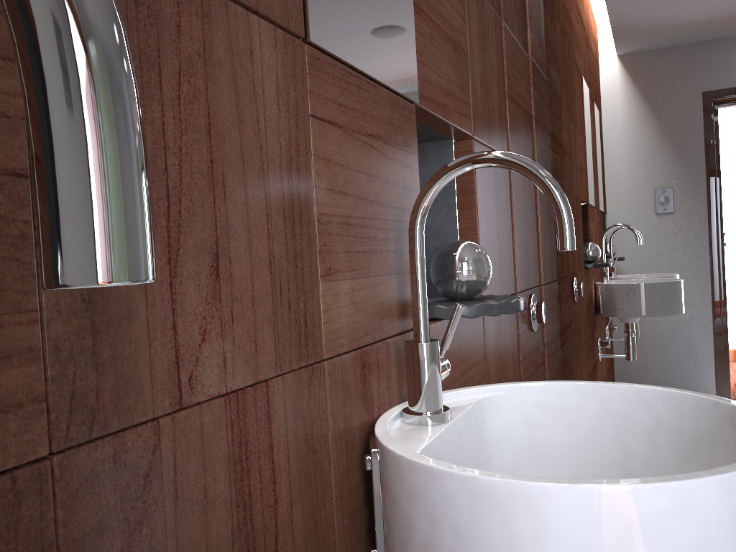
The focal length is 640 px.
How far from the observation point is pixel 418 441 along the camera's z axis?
675mm

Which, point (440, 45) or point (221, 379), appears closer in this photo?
point (221, 379)

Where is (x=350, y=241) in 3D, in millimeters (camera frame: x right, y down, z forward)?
(-19, -39, 705)

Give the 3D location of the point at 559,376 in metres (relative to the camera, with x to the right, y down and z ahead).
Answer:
(0.60, 0.31, 1.99)

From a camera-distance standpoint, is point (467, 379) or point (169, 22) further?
point (467, 379)

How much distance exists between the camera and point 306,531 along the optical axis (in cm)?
59

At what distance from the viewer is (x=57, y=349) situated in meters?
0.36

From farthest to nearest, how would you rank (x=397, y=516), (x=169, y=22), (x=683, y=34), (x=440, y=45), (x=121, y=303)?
(x=683, y=34)
(x=440, y=45)
(x=397, y=516)
(x=169, y=22)
(x=121, y=303)

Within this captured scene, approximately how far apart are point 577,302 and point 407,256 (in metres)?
1.33

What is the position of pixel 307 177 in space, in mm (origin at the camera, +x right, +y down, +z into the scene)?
(-59, -96, 624)

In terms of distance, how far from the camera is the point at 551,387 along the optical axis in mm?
882

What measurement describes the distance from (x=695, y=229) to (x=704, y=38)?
0.55 metres

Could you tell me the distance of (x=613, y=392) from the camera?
0.85 metres

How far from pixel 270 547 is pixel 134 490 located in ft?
0.58

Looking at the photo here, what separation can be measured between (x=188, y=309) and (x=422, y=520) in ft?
0.95

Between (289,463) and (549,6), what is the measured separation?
1.89 meters

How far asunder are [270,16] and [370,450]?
1.42 feet

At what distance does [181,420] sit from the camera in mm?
446

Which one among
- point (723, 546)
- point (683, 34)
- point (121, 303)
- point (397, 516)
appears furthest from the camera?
point (683, 34)

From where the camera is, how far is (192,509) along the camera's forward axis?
45 centimetres

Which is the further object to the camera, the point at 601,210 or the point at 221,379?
the point at 601,210

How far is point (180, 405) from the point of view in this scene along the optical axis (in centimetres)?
45

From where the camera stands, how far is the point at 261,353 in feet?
1.77
